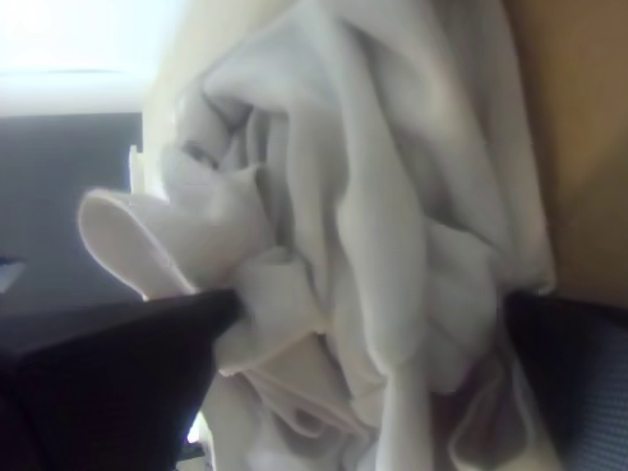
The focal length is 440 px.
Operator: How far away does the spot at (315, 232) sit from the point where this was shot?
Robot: About 10.7 centimeters.
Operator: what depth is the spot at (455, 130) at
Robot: Approximately 8.8 centimeters.
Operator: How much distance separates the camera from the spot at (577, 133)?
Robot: The camera is 9.0 centimeters from the spot at (577, 133).
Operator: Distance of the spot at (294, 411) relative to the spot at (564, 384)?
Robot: 7.6 centimeters or so.
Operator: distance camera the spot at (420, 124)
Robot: 9.2 centimeters.
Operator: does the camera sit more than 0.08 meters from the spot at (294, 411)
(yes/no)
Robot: Yes
